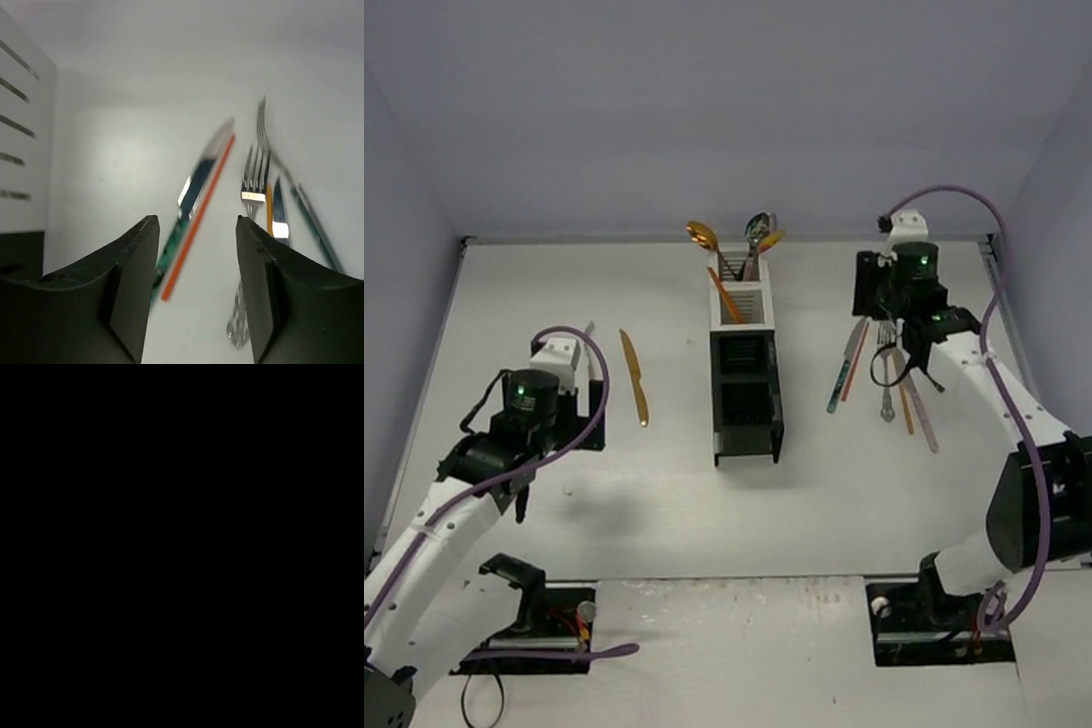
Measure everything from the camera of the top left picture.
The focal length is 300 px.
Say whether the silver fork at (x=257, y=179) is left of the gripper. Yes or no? No
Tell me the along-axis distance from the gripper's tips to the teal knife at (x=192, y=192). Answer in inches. ~4.6 in
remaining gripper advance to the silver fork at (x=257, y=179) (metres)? ~0.126 m
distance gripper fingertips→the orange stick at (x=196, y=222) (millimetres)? ~166 mm
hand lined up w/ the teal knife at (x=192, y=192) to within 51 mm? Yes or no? No
